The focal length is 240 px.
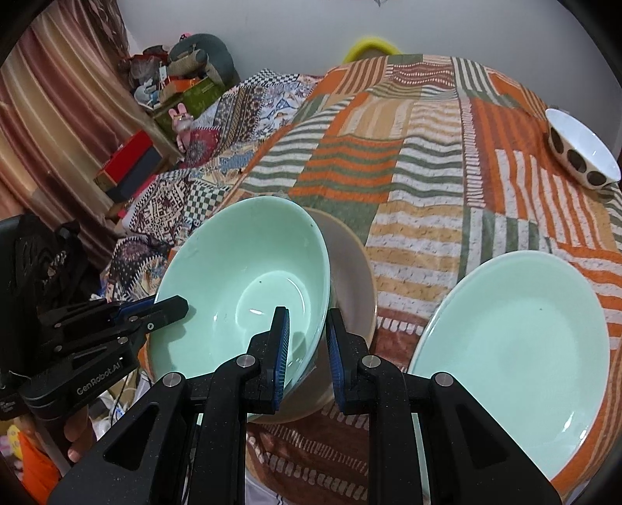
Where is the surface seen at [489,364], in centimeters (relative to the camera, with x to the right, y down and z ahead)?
(12.1, 6.9, 11.1)

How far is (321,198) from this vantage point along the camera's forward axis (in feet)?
0.810

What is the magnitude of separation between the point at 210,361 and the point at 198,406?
10.3 centimetres

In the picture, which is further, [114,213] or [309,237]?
[114,213]

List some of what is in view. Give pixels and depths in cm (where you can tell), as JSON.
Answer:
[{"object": "orange striped patchwork cloth", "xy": [427, 175], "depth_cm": 21.1}, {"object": "mint green plate", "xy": [517, 342]}, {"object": "beige bowl", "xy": [350, 272]}, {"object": "mint green bowl", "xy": [241, 279], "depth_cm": 17.9}]

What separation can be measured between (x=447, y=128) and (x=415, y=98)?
0.171 meters

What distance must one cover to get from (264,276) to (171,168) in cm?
98.9

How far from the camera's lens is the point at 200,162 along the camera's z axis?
753mm

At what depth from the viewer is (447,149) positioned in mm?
215

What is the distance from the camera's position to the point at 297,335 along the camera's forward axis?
0.458 ft

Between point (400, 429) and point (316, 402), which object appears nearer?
point (400, 429)

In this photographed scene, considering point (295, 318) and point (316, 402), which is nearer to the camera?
point (316, 402)

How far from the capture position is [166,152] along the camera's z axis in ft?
4.461

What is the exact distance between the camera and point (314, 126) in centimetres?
33.0

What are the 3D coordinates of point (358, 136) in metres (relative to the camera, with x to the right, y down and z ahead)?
(0.072, -0.161, 0.284)

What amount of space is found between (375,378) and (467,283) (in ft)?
0.342

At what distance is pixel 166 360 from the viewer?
146 mm

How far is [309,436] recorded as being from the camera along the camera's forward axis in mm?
134
